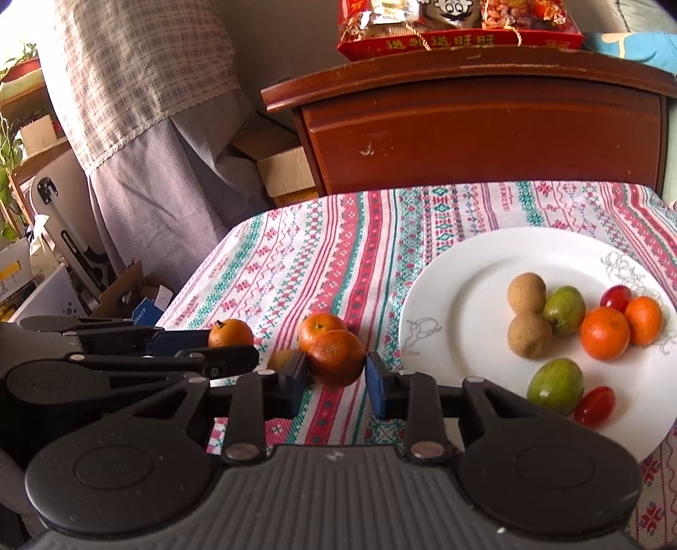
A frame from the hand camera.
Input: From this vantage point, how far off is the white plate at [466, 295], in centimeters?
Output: Looks like 20.5 centimeters.
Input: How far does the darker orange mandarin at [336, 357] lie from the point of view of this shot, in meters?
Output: It's 0.138 meters away.
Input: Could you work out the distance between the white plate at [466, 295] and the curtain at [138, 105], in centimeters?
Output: 52.9 centimeters
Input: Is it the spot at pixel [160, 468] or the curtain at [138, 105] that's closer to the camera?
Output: The spot at pixel [160, 468] is nearer.
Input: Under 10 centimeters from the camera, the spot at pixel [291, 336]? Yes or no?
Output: No.
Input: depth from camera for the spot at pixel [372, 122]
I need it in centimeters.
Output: I'd say 29.5 centimeters.
